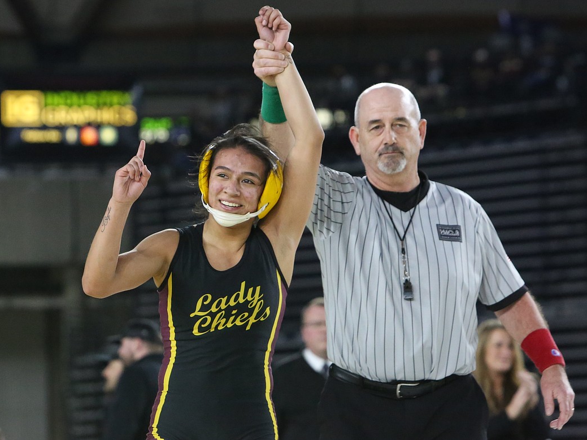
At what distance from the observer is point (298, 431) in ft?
32.8

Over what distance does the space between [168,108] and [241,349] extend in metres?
33.5

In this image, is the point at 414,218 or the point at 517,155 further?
the point at 517,155

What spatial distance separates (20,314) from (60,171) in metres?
5.98

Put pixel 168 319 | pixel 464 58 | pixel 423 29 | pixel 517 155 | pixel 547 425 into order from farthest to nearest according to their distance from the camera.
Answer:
pixel 423 29, pixel 464 58, pixel 517 155, pixel 547 425, pixel 168 319

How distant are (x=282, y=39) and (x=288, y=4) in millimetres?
31658

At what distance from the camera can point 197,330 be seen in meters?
5.62

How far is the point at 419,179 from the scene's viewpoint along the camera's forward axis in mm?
7382

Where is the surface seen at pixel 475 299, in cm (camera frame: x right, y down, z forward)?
(64, 28, 695)

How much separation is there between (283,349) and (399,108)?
14.3 metres

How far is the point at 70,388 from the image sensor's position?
23.1 metres

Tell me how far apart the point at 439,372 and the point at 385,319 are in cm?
26

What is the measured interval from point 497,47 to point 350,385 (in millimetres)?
20004

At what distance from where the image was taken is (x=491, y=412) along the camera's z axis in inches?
397

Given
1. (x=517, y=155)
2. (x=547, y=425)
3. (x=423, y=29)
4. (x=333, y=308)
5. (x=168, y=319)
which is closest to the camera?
(x=168, y=319)

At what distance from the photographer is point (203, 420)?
5.47 meters

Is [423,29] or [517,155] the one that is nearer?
[517,155]

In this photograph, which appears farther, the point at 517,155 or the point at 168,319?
the point at 517,155

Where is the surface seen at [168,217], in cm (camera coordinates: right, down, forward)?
(-167, -3, 2654)

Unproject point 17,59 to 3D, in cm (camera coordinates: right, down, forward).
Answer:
(-540, -314, 3870)

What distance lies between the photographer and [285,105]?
19.9 feet

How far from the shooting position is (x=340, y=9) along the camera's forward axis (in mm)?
37957

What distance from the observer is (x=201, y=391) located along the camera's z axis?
5504 millimetres
